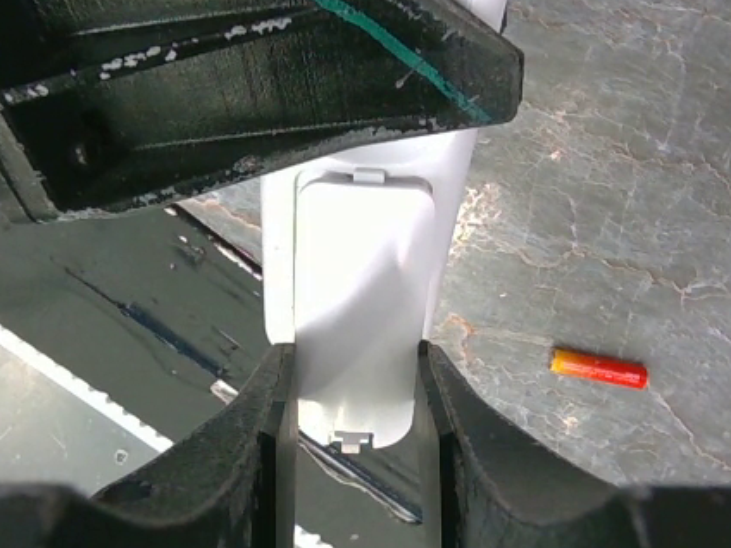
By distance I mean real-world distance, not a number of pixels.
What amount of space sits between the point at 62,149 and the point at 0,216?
247mm

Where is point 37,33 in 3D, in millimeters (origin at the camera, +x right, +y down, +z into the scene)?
(-50, -36, 101)

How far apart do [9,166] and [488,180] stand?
20.9 cm

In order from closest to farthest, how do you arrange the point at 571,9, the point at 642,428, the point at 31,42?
the point at 31,42, the point at 571,9, the point at 642,428

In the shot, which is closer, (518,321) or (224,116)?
(224,116)

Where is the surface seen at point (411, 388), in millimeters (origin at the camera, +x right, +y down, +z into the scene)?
(10, 25, 148)

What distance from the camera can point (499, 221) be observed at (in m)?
0.289

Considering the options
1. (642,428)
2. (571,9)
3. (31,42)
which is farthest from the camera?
(642,428)

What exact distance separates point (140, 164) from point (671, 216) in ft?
0.755

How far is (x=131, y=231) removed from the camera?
1.036 feet

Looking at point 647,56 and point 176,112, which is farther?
point 647,56

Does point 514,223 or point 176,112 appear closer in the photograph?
point 176,112

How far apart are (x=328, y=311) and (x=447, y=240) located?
2.8 centimetres

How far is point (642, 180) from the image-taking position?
27.2 centimetres

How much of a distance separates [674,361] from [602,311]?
0.138ft

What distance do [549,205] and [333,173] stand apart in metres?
0.177

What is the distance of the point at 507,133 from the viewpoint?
0.272m

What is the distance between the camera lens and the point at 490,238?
29.2cm

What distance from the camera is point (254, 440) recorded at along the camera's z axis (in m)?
0.092

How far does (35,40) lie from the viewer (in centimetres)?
10.1

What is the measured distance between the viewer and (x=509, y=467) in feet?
0.267

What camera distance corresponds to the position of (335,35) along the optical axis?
0.341 feet

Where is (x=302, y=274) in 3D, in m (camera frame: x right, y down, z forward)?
(-0.012, 0.000, 0.133)
